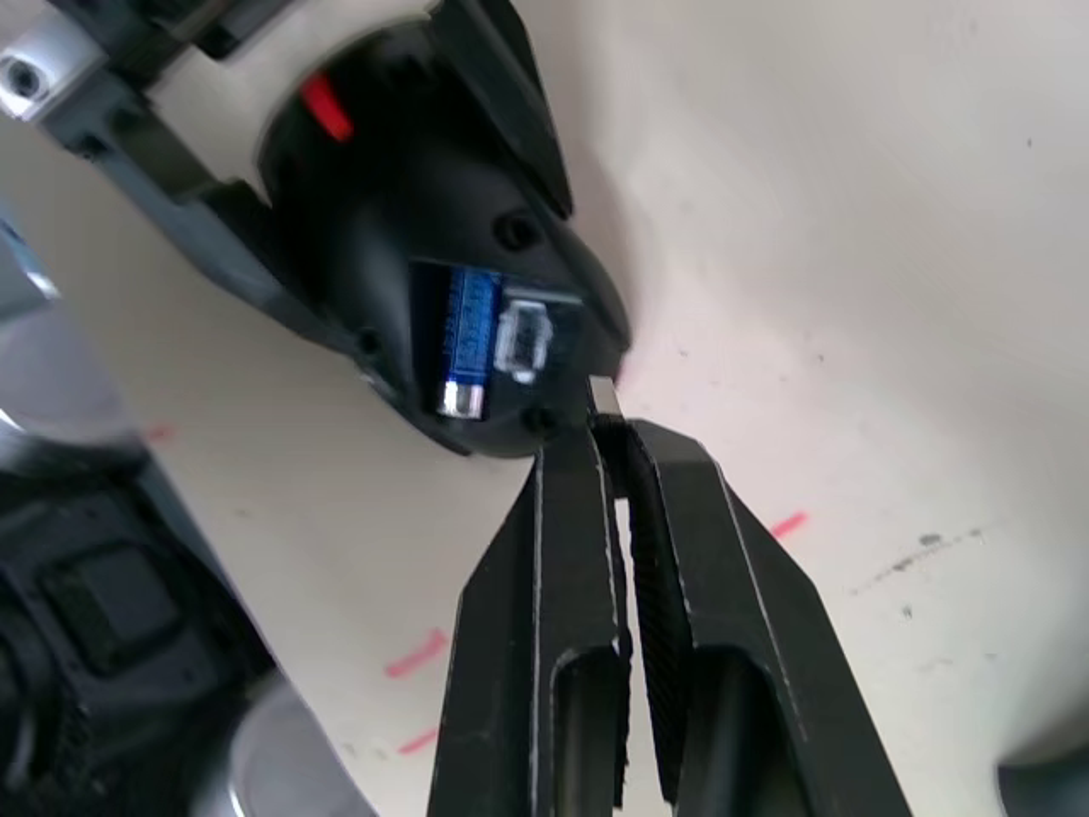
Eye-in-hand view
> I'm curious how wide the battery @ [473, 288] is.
0.011 m
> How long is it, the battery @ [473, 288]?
0.035 m
